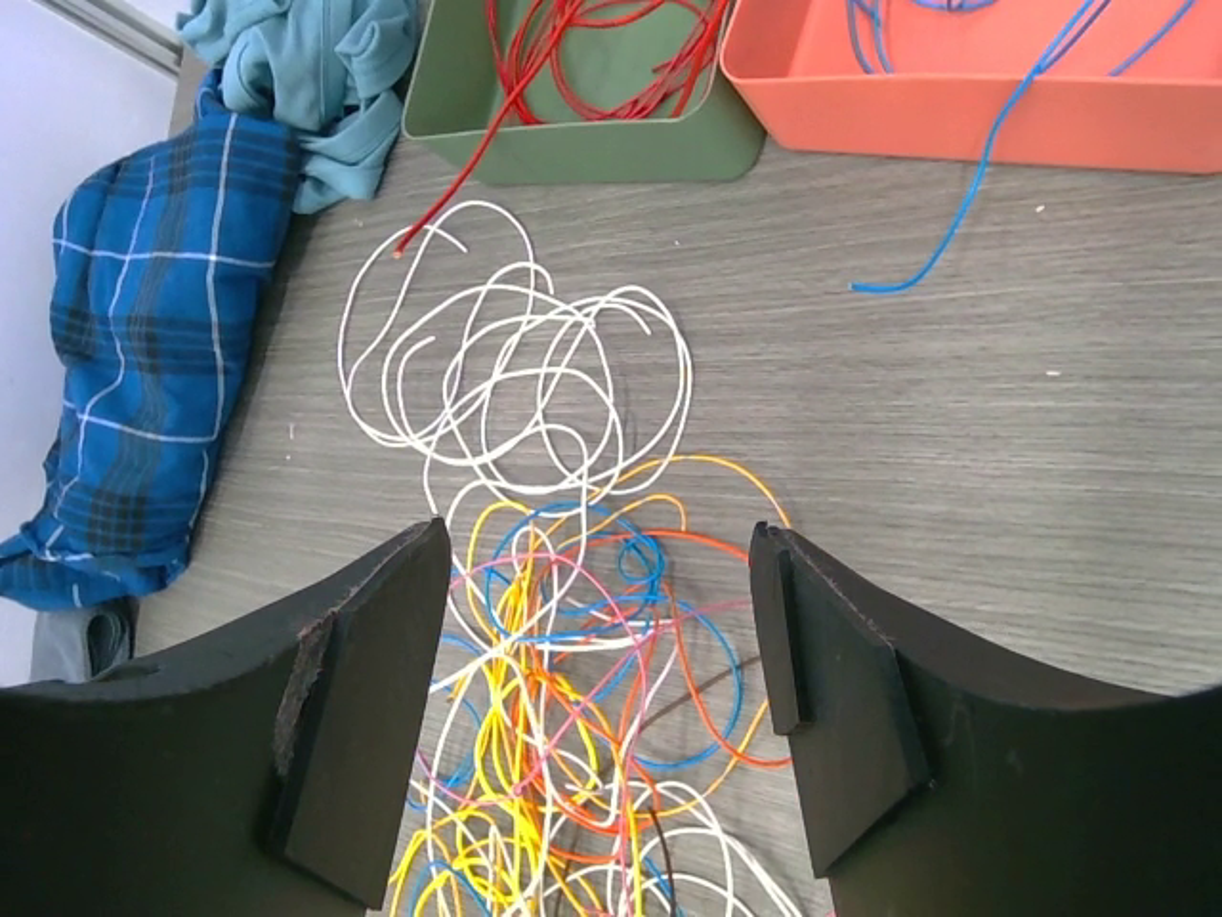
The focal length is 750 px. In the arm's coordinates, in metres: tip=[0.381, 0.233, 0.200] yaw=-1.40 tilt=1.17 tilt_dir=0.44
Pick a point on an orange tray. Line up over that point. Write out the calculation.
Orange tray: at (1152, 119)
Spot straight below the gripper: (846, 589)
Offset right in the image ≈ 0.116 m
Offset up in the image ≈ 0.139 m
Image right, in the arm's axes = (cos(yaw), sin(yaw)) = (cos(-1.40), sin(-1.40)) = (0.170, -0.985)
Image up, in the arm's axes = (-sin(yaw), cos(yaw)) = (0.985, 0.170)
Move = offset right × image right + offset up × image up = 0.116 × (0.170, -0.985) + 0.139 × (0.985, 0.170) = (0.157, -0.091) m
New position = tip + move = (0.381, 0.233) + (0.157, -0.091) = (0.538, 0.142) m
Length of the move = √(0.157² + (-0.091)²) = 0.181 m
Lined up already (within 0.02 m)? 0.181 ≥ 0.02, so no
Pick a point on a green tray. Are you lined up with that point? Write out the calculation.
Green tray: at (707, 144)
Spot straight below the gripper: (846, 589)
Offset right in the image ≈ -0.034 m
Offset up in the image ≈ 0.185 m
Image right, in the arm's axes = (cos(yaw), sin(yaw)) = (cos(-1.40), sin(-1.40)) = (0.170, -0.985)
Image up, in the arm's axes = (-sin(yaw), cos(yaw)) = (0.985, 0.170)
Move = offset right × image right + offset up × image up = -0.034 × (0.170, -0.985) + 0.185 × (0.985, 0.170) = (0.176, 0.065) m
New position = tip + move = (0.381, 0.233) + (0.176, 0.065) = (0.557, 0.298) m
Length of the move = √(0.176² + 0.065²) = 0.188 m
Lined up (within 0.02 m)? 0.188 ≥ 0.02, so no
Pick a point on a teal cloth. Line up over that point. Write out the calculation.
Teal cloth: at (316, 65)
Spot straight below the gripper: (846, 589)
Offset right in the image ≈ -0.284 m
Offset up in the image ≈ 0.321 m
Image right, in the arm's axes = (cos(yaw), sin(yaw)) = (cos(-1.40), sin(-1.40)) = (0.170, -0.985)
Image up, in the arm's axes = (-sin(yaw), cos(yaw)) = (0.985, 0.170)
Move = offset right × image right + offset up × image up = -0.284 × (0.170, -0.985) + 0.321 × (0.985, 0.170) = (0.268, 0.334) m
New position = tip + move = (0.381, 0.233) + (0.268, 0.334) = (0.649, 0.567) m
Length of the move = √(0.268² + 0.334²) = 0.428 m
Lined up already (within 0.02 m)? 0.428 ≥ 0.02, so no
